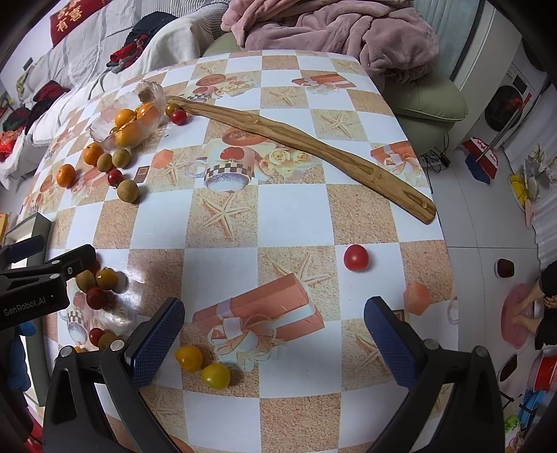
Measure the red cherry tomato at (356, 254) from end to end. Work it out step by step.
Actual span ≈ 2.1 cm
Edge pixels: (356, 244), (356, 271)
Span in pixels = 271 - 244 = 27 px
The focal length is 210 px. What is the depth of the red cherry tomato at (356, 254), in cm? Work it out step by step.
Depth = focal length · actual span / span in pixels = 210 · 2.1 / 27 = 16.3 cm
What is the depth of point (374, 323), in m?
0.093
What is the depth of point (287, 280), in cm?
17.0
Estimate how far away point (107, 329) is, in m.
0.152
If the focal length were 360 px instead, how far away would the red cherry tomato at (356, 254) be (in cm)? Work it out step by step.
Depth = focal length · actual span / span in pixels = 360 · 2.1 / 27 = 28.0 cm
